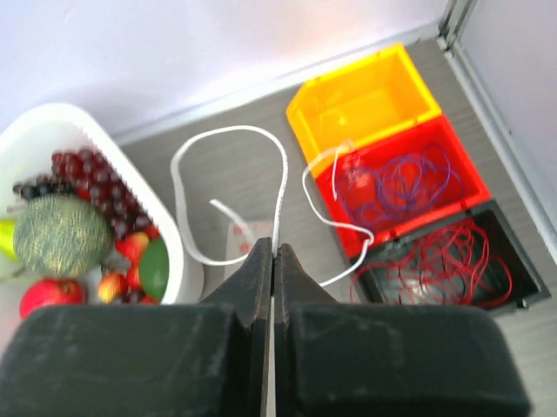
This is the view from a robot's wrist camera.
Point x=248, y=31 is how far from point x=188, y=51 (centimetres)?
9.1 centimetres
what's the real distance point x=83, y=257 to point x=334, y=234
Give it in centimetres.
34.2 centimetres
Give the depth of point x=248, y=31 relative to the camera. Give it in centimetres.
48.2 centimetres
